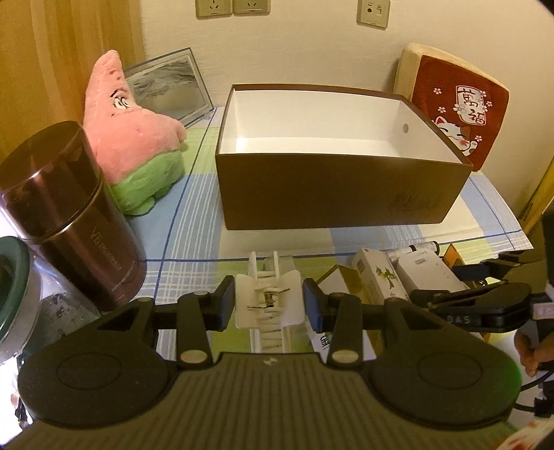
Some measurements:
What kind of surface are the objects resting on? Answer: A table with a checked or grid-patterned covering
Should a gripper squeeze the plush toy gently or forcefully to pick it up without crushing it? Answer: Gently
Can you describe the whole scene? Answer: A black gripper reaches over a cluttered table that holds a large open container, a soft toy, shiny cylinders and several small packages. Another robotic hand is visible on the right, and wall outlets and wooden panelling can be seen in the background.
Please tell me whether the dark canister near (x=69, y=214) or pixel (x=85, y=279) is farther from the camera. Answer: pixel (x=85, y=279)
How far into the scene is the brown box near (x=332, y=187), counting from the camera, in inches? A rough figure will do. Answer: 11
